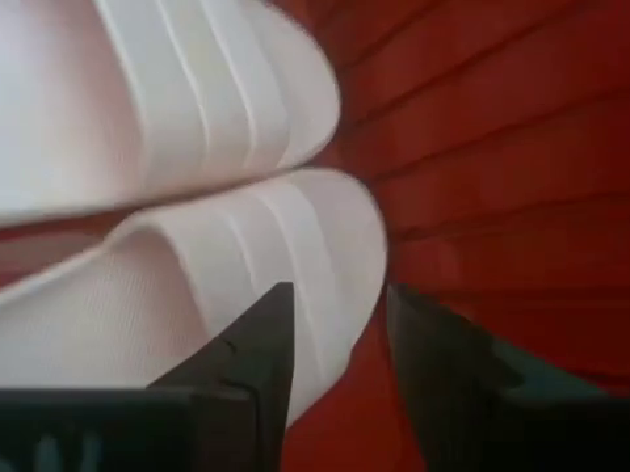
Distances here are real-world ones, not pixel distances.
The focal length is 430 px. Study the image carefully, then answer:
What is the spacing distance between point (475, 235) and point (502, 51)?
78 mm

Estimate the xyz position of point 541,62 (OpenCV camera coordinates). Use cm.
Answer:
(8.4, -6.5, 16.2)

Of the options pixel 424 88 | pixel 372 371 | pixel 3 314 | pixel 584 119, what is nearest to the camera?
pixel 3 314

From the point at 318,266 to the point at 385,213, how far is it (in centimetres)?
7.8

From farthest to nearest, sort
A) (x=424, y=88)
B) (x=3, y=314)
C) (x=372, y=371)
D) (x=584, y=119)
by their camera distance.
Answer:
1. (x=372, y=371)
2. (x=424, y=88)
3. (x=584, y=119)
4. (x=3, y=314)

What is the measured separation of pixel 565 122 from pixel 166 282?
15.5 centimetres

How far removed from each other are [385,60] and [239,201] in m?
0.118

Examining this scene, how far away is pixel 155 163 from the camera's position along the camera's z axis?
13.2 centimetres

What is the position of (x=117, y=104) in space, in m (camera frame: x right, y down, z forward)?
(-0.065, -0.044, 0.137)

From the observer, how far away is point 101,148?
5.51 inches

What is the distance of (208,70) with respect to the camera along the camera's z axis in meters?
0.144

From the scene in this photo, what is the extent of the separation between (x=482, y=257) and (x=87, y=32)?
0.182 m

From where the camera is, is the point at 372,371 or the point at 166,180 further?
the point at 372,371

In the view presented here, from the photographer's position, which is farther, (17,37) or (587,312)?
(587,312)

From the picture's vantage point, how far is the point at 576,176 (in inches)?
6.32

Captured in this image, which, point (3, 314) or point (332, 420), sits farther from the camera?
point (332, 420)

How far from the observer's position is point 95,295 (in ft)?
0.454

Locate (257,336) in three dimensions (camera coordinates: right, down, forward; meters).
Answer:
(-0.010, 0.017, 0.073)

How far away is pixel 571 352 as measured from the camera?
6.94 inches

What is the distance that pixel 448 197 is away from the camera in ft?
0.679

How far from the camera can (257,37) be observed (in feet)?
0.579

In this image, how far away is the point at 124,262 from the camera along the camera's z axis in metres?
0.143

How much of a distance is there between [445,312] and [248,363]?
0.041 m
